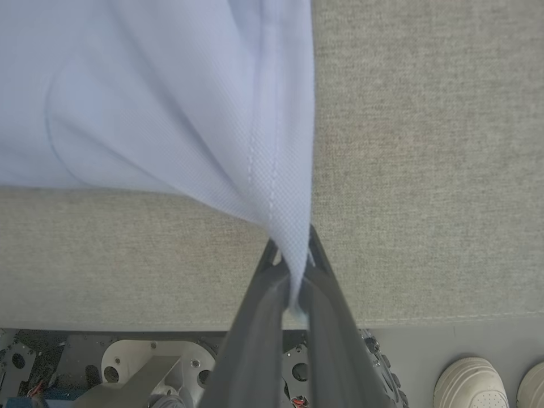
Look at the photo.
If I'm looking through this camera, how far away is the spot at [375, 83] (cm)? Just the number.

11.4

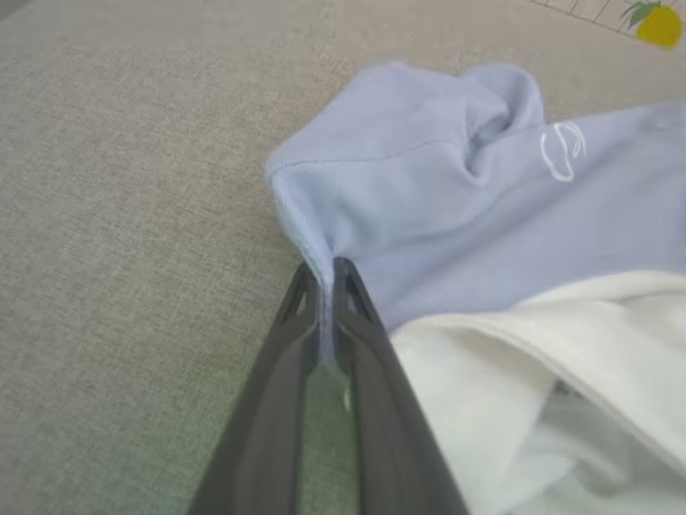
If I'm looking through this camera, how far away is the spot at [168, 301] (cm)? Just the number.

12.2

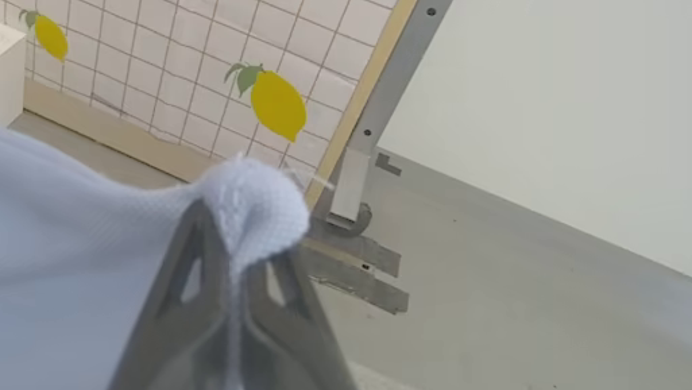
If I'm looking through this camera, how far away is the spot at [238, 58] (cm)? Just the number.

84.5

